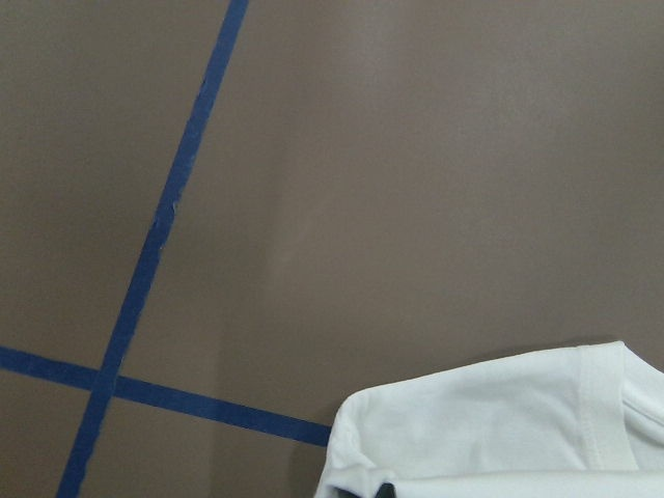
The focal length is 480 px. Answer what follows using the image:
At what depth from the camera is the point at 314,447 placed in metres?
0.235

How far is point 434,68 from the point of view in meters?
0.283

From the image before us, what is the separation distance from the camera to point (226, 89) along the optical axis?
260 mm

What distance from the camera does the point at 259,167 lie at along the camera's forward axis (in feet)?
0.838

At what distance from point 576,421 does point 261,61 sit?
0.258 metres

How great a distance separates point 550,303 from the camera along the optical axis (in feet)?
0.882

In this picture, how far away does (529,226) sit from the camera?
276mm

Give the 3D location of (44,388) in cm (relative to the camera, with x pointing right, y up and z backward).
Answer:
(-13.2, -6.3, -22.0)

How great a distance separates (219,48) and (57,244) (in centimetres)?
13.3

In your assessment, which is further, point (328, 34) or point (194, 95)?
point (328, 34)

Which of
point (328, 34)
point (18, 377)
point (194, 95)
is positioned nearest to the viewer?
point (18, 377)

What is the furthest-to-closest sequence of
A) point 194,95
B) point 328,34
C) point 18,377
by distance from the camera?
1. point 328,34
2. point 194,95
3. point 18,377

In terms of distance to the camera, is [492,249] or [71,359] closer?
[71,359]

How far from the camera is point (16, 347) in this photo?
22.1cm

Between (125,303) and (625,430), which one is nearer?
(125,303)

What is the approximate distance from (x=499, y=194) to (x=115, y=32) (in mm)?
227

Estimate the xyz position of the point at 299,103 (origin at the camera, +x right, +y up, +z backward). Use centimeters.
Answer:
(-1.8, 8.2, -26.6)

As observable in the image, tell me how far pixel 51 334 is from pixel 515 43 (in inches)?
11.95

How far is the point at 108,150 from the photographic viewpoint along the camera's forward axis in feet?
0.799

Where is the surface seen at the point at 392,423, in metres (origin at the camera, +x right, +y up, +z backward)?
(0.030, -0.086, -0.240)

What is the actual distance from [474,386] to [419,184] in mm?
112

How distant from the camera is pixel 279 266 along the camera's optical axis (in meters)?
0.248
